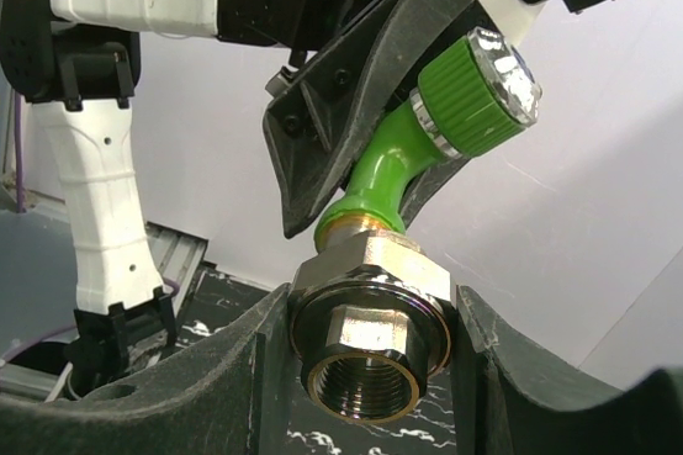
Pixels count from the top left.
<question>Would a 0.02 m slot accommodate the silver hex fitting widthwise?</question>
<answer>No</answer>
